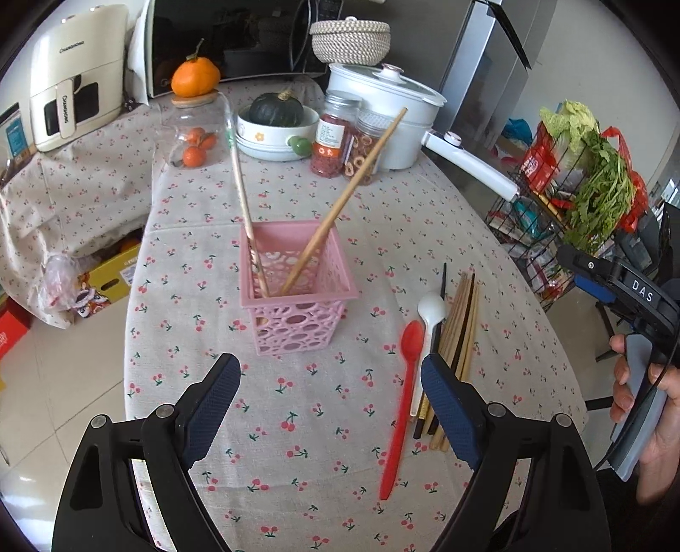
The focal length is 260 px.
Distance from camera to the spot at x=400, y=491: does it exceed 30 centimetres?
No
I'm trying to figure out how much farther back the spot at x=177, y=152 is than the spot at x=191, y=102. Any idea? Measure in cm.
6.3
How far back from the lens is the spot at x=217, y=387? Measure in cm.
8.5
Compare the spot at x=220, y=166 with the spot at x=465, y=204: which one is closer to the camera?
spot at x=220, y=166
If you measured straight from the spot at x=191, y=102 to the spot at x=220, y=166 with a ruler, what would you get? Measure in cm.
13.3
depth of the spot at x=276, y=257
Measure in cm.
22.7
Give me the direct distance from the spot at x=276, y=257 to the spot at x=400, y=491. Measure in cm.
24.7
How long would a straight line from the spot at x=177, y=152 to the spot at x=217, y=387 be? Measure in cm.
44.5
